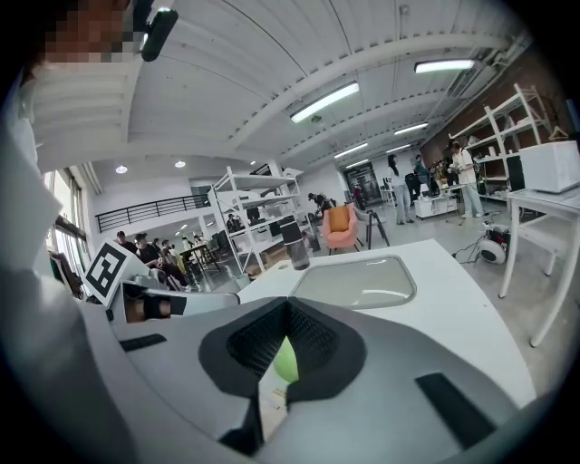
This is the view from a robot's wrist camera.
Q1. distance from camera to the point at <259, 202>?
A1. 2.533 meters

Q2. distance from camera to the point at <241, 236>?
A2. 2.182 meters

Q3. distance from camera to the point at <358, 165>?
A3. 5.008 meters

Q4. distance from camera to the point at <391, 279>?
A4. 0.324 meters

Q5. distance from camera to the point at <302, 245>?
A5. 0.609 meters

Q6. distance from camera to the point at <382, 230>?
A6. 1.989 meters

